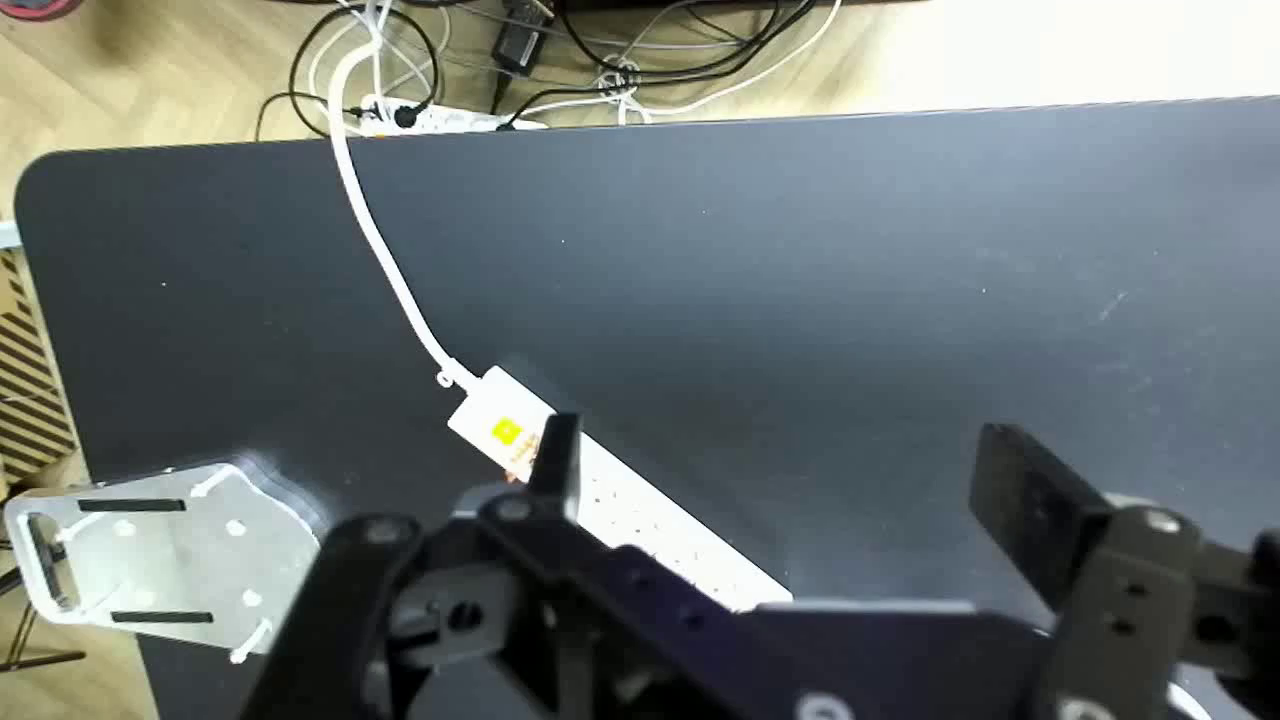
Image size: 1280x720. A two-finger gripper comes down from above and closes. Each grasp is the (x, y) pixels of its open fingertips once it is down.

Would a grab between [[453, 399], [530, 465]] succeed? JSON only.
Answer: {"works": true}

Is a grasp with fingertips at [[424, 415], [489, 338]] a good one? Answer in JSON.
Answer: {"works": false, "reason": "off_balance"}

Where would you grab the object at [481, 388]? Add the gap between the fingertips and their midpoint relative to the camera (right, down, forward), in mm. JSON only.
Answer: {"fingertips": [[467, 446], [524, 369]], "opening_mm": 84, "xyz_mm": [-120, 36, 594]}

